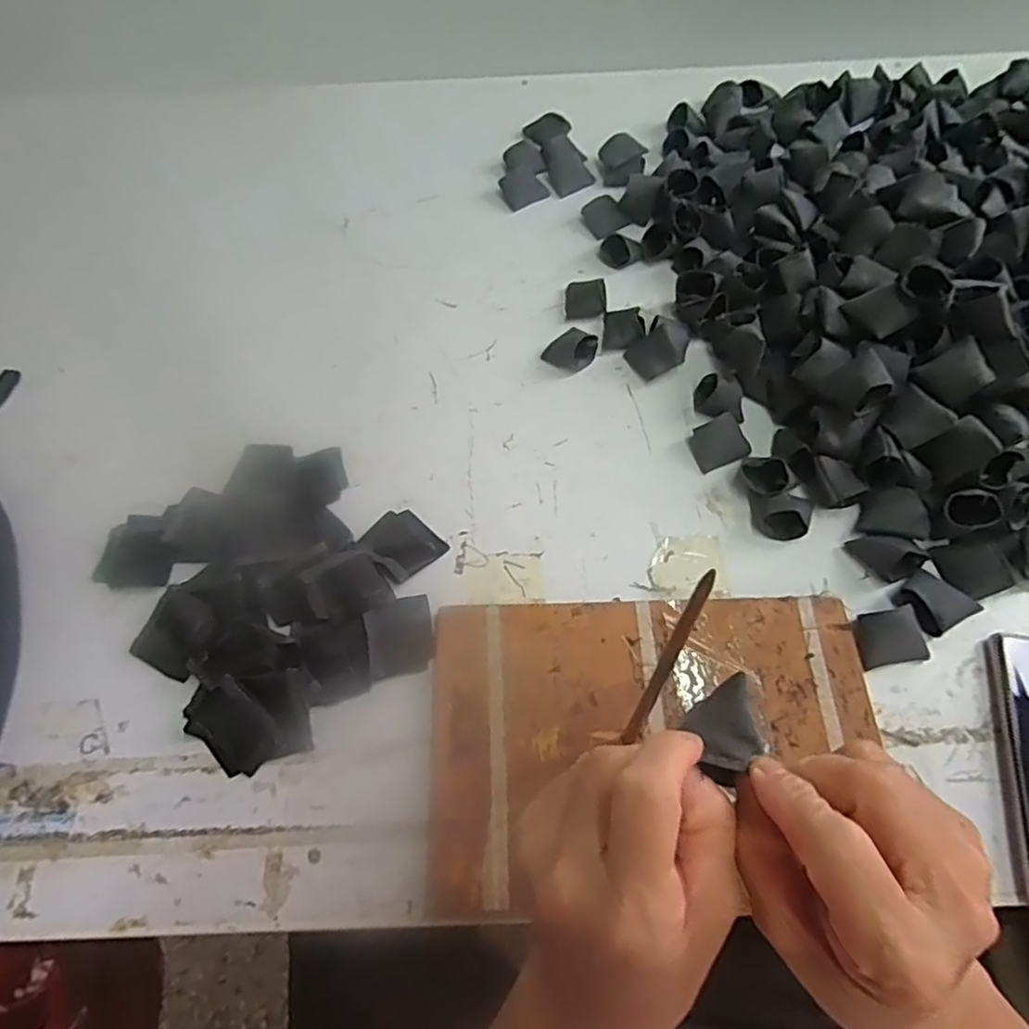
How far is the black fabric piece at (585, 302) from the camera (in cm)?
57.6
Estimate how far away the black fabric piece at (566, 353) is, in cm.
54.7
